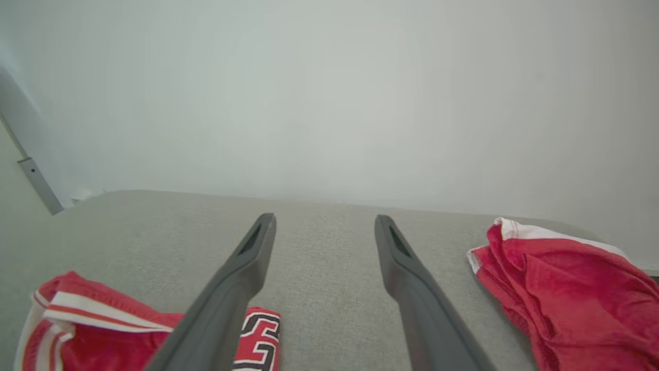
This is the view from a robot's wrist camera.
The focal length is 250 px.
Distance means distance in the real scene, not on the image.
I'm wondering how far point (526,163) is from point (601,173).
roughly 17.4 centimetres
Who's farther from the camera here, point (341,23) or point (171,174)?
point (171,174)
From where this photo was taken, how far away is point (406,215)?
roughly 42.0 centimetres
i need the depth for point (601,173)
roughly 56.4 centimetres
